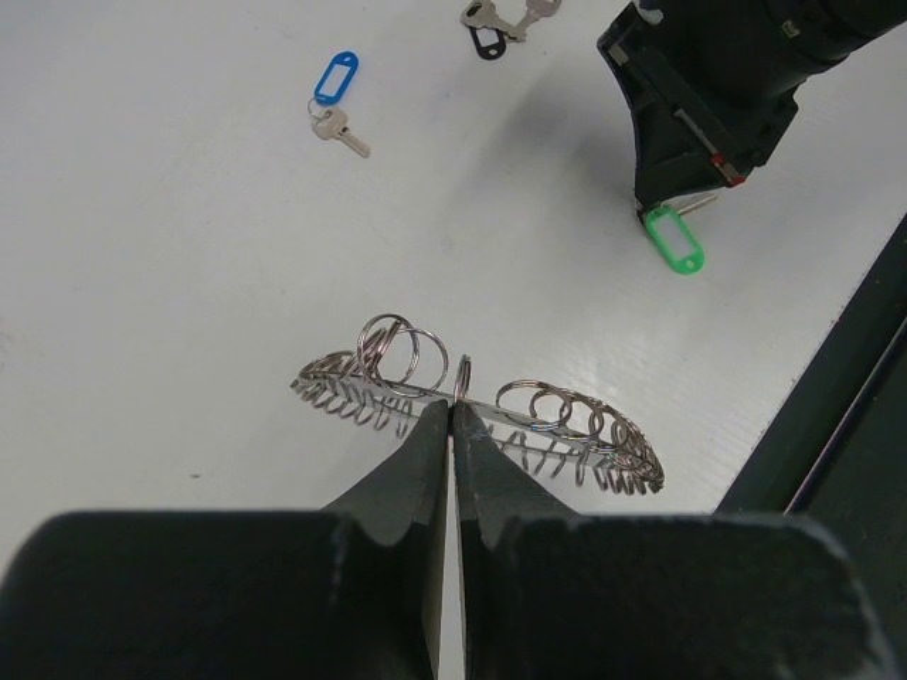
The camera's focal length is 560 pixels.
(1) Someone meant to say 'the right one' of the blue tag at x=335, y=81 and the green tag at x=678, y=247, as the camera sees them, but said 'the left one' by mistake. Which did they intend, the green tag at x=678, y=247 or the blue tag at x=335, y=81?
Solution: The green tag.
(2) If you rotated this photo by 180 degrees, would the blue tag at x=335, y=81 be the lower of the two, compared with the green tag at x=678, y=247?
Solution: Yes.
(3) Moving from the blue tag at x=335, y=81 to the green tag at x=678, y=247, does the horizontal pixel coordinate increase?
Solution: Yes.
